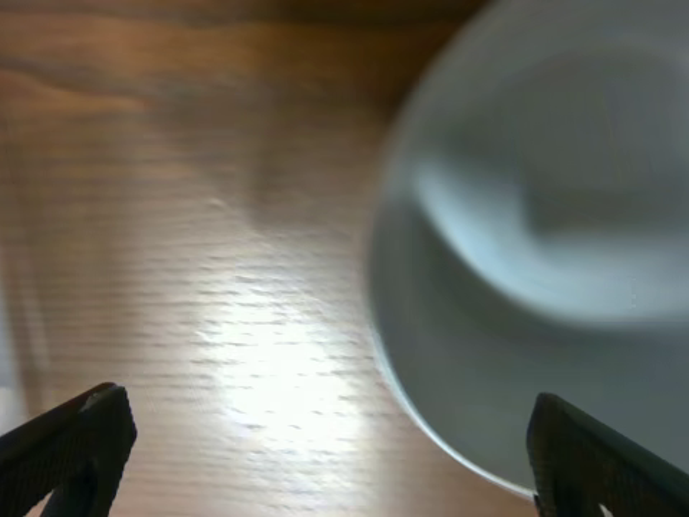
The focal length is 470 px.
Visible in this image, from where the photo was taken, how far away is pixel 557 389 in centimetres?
14.4

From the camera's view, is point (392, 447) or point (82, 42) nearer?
point (82, 42)

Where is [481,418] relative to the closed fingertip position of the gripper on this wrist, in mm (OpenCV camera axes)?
(41, 8, 29)

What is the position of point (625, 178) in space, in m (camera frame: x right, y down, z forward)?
(0.077, -0.022, 0.131)

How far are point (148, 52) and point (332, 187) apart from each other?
63 millimetres

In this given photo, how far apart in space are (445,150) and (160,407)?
12.9 cm

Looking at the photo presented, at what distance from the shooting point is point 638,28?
0.393ft

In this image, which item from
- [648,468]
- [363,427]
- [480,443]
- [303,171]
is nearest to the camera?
[648,468]

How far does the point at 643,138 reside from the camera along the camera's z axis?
0.128 m

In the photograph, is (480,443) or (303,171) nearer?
(480,443)

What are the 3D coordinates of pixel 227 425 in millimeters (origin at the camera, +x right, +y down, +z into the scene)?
(-42, 59, 163)

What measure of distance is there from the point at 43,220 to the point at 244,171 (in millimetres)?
67

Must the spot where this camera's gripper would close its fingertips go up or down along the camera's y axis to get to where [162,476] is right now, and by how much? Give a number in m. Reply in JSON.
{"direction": "down", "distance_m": 0.047}

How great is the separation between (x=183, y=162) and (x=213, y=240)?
0.081 feet

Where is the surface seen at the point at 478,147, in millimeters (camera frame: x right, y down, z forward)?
(37, -31, 129)

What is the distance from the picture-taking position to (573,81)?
0.124 metres

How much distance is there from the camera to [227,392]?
15.9 cm

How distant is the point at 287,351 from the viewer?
0.153 metres

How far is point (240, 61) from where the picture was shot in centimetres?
12.5

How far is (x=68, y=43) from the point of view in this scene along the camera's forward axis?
0.125 metres

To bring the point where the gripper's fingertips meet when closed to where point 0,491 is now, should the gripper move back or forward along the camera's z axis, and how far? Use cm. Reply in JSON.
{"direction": "back", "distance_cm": 3.6}

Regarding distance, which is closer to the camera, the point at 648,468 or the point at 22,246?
the point at 648,468

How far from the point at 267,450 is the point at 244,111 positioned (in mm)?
116

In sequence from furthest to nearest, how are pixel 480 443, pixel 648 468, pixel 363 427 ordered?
pixel 363 427, pixel 480 443, pixel 648 468

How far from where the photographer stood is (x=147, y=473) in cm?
17.1

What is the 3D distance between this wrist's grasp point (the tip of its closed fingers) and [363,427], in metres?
0.072

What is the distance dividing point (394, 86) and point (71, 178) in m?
0.100
